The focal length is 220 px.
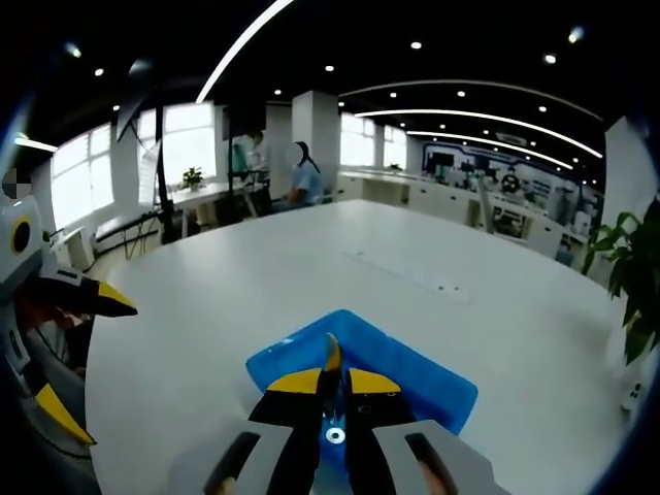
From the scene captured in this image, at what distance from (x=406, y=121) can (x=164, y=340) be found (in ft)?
20.789

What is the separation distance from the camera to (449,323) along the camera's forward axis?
0.917 feet

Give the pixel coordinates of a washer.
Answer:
(335, 434)

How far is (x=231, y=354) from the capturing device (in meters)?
0.226

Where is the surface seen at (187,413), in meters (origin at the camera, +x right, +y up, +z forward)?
(-0.147, -0.153, 0.142)

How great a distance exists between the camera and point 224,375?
0.196 meters

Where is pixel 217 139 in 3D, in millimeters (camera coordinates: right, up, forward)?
(-2330, 2450, 3414)

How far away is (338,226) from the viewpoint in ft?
2.235

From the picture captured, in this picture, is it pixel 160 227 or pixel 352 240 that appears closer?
pixel 352 240

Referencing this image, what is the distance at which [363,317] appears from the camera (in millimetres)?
300

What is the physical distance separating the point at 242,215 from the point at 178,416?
2.380m

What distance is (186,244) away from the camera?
546mm

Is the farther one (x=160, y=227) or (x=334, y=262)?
(x=160, y=227)

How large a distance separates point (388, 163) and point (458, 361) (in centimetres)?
595.0

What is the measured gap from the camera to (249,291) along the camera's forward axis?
0.350 m

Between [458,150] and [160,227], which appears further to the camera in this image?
[458,150]

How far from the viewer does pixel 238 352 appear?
0.757 ft

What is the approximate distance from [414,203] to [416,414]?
268.2cm
